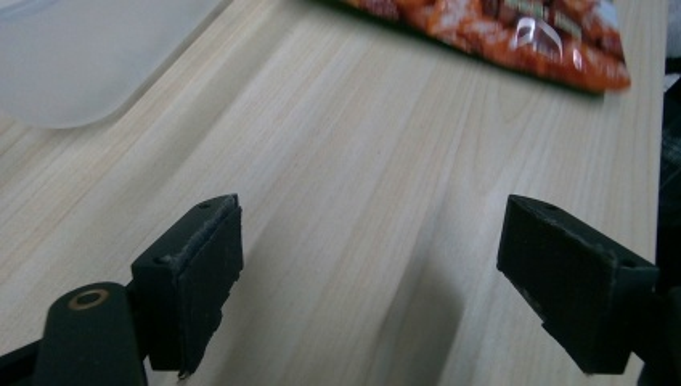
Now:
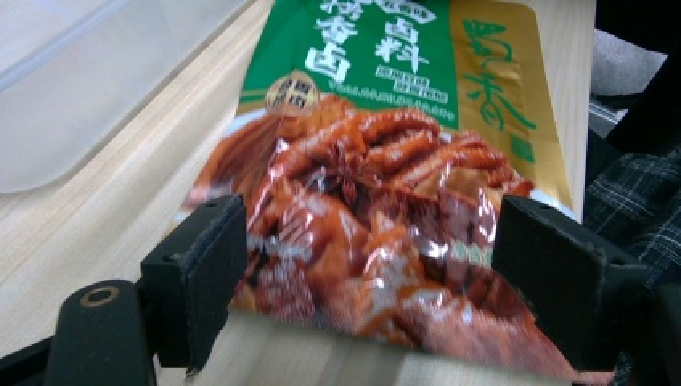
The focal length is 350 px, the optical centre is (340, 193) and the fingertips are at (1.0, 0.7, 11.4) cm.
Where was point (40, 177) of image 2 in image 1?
[93, 113]
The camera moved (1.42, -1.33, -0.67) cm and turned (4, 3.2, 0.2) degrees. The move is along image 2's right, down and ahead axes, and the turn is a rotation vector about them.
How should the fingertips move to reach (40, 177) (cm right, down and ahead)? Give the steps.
In image 1: (93, 113)
Lens distortion: small
Without the rotation = (93, 113) rotated by (-4, -3.2, -0.2) degrees = (66, 136)
Shift in y = 136 - 177 = -41 px
Pixels from centre = 136 - 193 = -57 px
Depth = (focal length * move down - pixels from centre * move ahead) / shift = (350 * (-1.33) - (-57) * (-0.67)) / (-41) = (-465.5 - 38.19) / (-41) = -503.69 / (-41) = 12.3 cm
Right of the camera ≈ -10.7 cm
Down from the camera ≈ -0.6 cm
From the fingertips = (right, down, depth) - fingertips = (-10.7, -0.6, 12.3) - (1.0, 0.7, 11.4) = (-11.7, -1.3, 0.9) cm
Is that point where the fingertips would close? no
